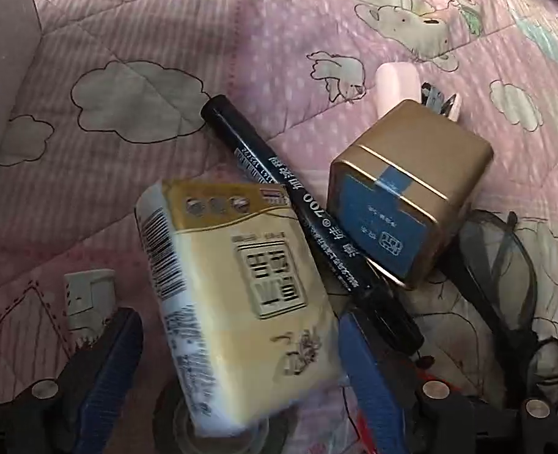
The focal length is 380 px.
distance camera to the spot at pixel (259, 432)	5 in
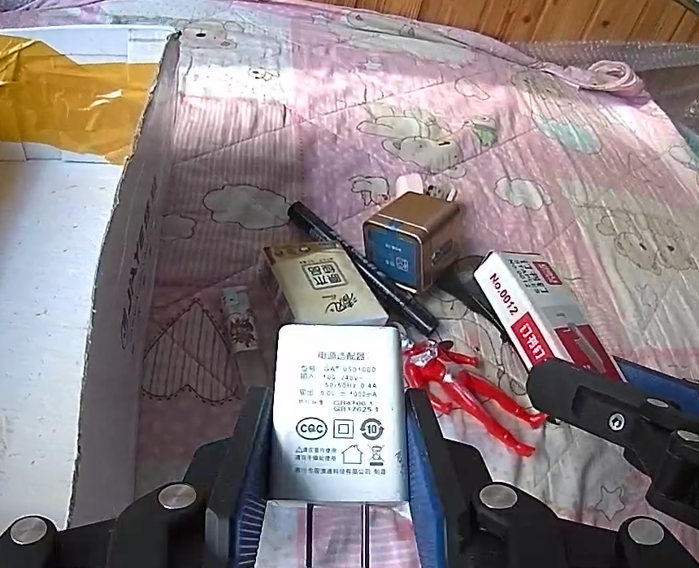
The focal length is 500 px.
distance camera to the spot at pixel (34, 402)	9 in
